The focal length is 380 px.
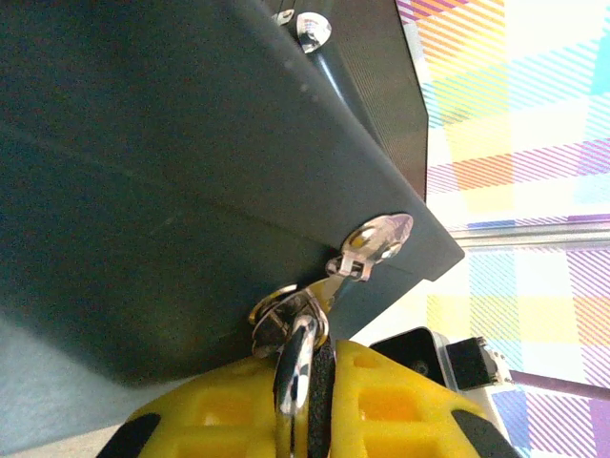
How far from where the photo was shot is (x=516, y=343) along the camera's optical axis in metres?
0.697

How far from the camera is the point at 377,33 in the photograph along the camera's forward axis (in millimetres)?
317

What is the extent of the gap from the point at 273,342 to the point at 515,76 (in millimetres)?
501

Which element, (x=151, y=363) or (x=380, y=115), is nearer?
(x=151, y=363)

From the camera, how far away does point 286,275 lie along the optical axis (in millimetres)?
74

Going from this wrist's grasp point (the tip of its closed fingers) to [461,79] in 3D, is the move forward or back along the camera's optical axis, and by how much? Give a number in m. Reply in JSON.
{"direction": "forward", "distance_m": 0.369}

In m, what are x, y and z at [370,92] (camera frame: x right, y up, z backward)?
(0.053, 0.104, -0.282)

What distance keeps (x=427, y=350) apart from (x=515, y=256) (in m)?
0.688

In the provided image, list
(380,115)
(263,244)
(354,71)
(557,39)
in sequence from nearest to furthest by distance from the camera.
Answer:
(263,244), (354,71), (380,115), (557,39)

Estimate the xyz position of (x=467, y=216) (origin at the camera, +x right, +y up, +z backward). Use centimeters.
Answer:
(32.6, 2.7, -72.3)

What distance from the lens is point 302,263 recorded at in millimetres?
74

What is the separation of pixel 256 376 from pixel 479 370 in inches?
6.03

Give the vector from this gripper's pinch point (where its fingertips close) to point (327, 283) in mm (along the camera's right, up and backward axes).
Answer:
(5, 24, 13)

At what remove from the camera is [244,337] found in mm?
82

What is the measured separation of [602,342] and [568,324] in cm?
5.2

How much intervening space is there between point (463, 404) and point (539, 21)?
465 mm

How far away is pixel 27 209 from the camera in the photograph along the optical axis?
0.040 metres

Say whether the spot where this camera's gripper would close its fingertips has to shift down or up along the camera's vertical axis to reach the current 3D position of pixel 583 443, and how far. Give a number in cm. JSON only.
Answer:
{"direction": "down", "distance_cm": 30.3}

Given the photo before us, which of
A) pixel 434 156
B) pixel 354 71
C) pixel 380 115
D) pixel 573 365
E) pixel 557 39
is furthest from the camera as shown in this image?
pixel 573 365

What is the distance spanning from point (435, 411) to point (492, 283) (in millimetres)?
800

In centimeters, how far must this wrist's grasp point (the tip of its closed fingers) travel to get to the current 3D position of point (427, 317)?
76.5

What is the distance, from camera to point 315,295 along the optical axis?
7.9 cm

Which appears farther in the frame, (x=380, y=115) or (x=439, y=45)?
(x=439, y=45)

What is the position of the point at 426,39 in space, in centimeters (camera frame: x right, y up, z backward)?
(14.5, 21.7, -42.3)

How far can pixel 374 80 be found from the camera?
29.2cm

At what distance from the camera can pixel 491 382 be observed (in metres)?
0.182

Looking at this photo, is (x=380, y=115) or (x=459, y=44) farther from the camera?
(x=459, y=44)
